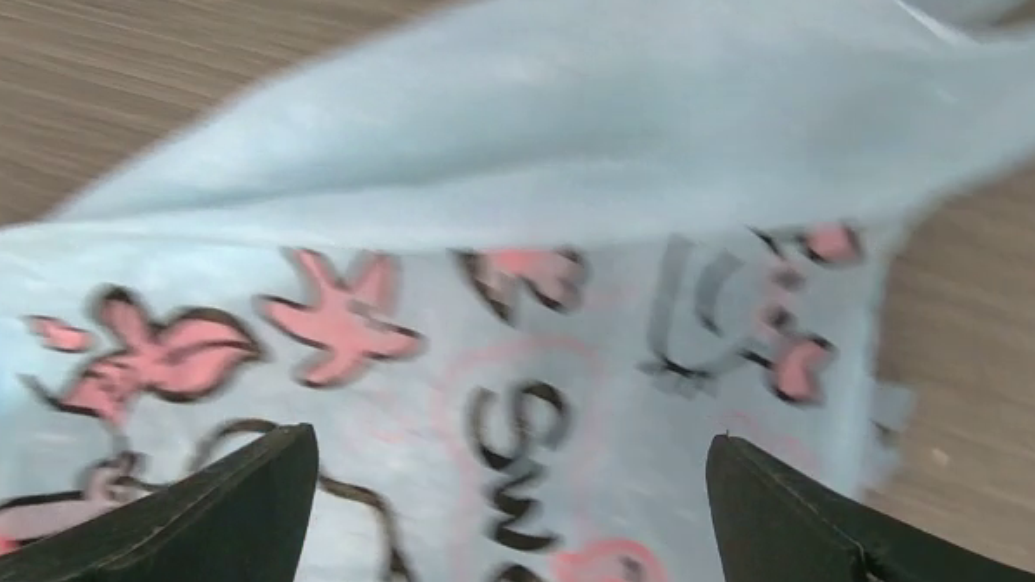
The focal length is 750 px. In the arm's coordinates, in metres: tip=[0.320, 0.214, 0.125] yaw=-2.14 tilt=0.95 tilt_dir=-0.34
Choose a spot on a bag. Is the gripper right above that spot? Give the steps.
Bag: at (572, 265)
Going straight down, the gripper lands at: (590, 425)
Gap right in the picture ≈ -0.007 m
Gap up in the picture ≈ 0.050 m
Picture right, in the arm's axes = (cos(yaw), sin(yaw)) = (cos(-2.14), sin(-2.14)) = (-0.539, -0.842)
Picture up, in the arm's axes = (-sin(yaw), cos(yaw)) = (0.842, -0.539)
Move = gap right × picture right + gap up × picture up = -0.007 × (-0.539, -0.842) + 0.050 × (0.842, -0.539) = (0.046, -0.021) m
Goal = tip + move = (0.320, 0.214) + (0.046, -0.021) = (0.366, 0.193) m
Distance to move = √(0.046² + (-0.021)²) = 0.051 m
Lined up (within 0.02 m)? 0.051 ≥ 0.02, so no
